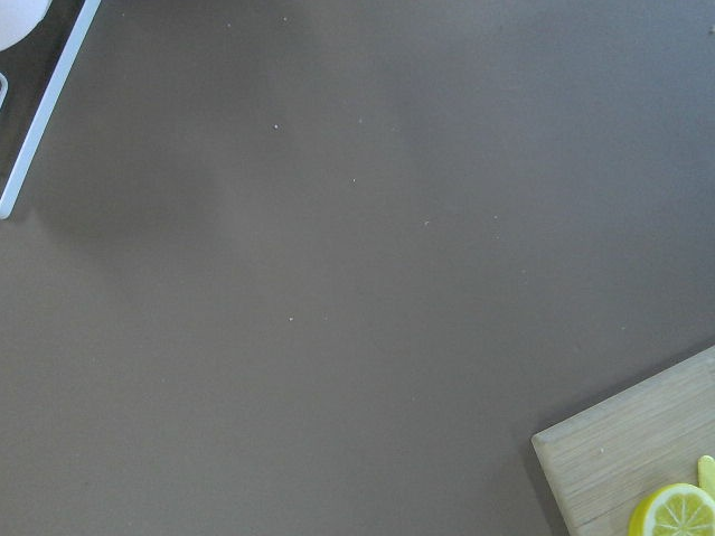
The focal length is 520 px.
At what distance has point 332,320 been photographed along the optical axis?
380 mm

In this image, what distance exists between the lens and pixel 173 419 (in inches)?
14.31

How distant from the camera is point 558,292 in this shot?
0.398 meters

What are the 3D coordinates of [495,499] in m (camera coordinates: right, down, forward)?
(0.100, 0.169, 0.378)

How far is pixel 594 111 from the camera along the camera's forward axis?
0.414 metres

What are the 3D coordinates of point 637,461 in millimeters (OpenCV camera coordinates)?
(203, 141, 376)

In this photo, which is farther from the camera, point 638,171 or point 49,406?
point 638,171

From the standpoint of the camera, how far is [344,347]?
0.379 m

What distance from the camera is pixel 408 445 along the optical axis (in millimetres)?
377

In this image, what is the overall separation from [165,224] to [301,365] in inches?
5.57

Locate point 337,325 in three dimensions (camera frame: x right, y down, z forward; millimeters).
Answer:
(-15, 42, 380)

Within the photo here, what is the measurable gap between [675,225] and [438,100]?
213mm

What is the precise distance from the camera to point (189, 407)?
365 millimetres

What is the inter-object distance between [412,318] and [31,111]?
0.311 m

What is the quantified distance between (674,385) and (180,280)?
371 millimetres

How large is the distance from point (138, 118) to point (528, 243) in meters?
0.306

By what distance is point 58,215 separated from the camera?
369 millimetres

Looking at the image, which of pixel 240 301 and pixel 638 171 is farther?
pixel 638 171

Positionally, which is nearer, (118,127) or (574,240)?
(118,127)

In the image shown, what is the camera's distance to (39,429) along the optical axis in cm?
35.5

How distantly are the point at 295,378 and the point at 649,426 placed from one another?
261 mm
